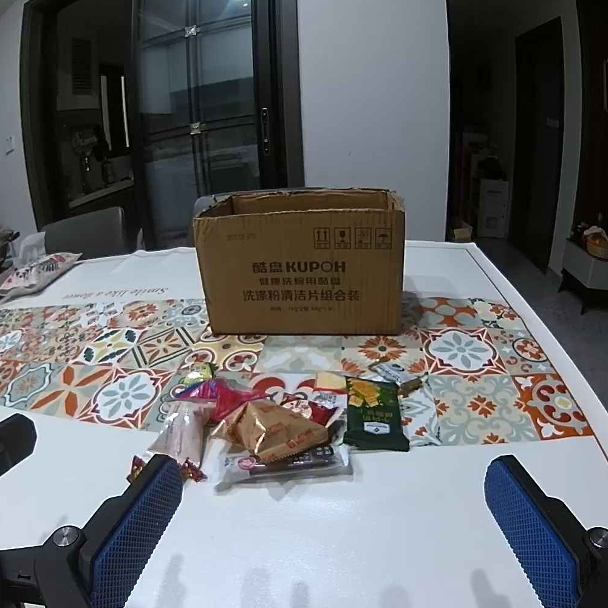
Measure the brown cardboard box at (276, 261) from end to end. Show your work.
Physical size ≈ 22.9 cm
Opposite edges: (198, 261), (403, 261)
Size in pixels = 403 - 198 = 205 px
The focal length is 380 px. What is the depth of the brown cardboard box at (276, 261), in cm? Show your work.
Depth = focal length * physical size / size in pixels = 380 * 22.9 / 205 = 42.4 cm
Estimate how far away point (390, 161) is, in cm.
137.3
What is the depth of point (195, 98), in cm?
134.5
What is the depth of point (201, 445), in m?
0.29
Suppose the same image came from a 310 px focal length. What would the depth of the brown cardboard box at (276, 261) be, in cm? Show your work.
Depth = focal length * physical size / size in pixels = 310 * 22.9 / 205 = 34.6 cm
